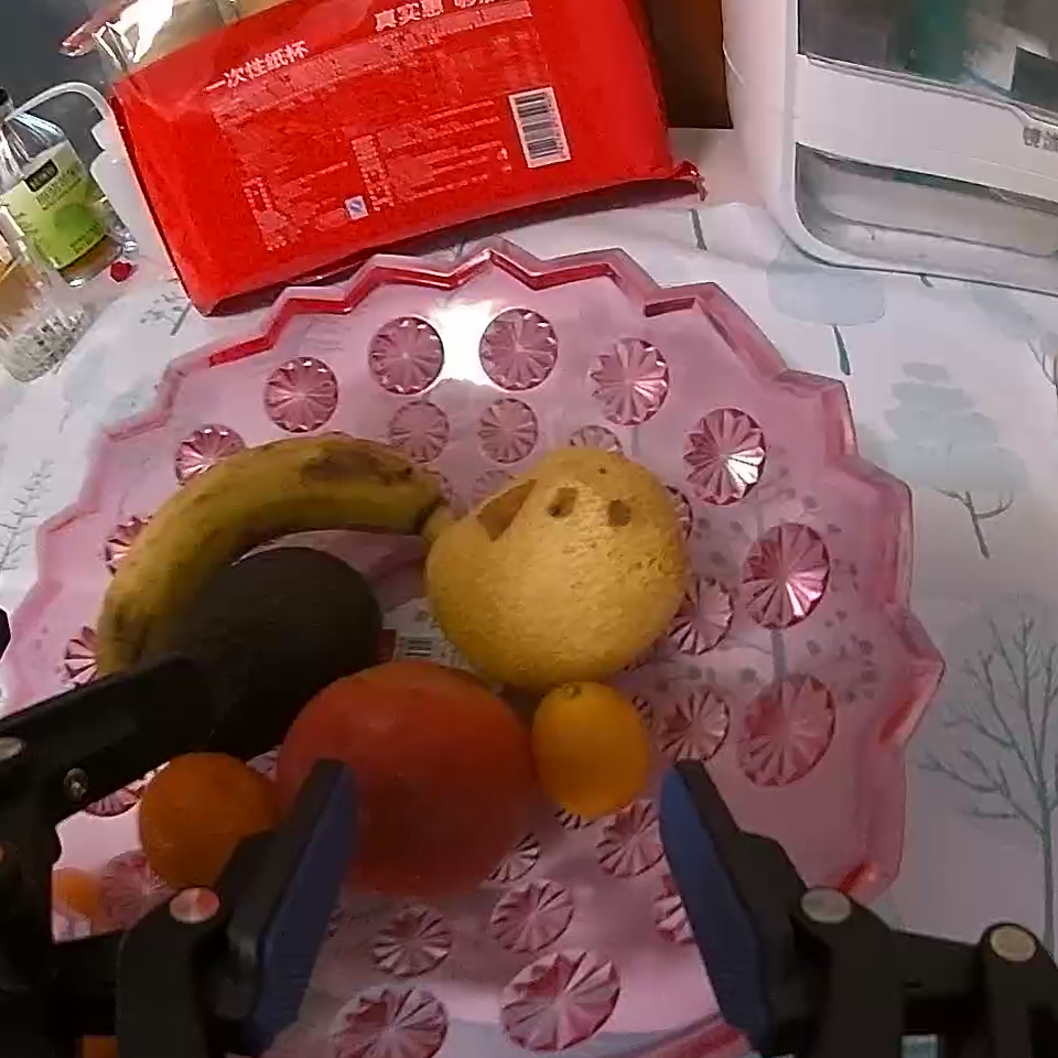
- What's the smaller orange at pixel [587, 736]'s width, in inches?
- Roughly 1.1 inches.
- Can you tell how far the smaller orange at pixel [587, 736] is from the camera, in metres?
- Roughly 0.161 metres.
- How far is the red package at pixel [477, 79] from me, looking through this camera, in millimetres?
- Roughly 257 millimetres.
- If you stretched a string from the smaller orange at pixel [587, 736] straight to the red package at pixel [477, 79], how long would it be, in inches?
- Roughly 12.0 inches.
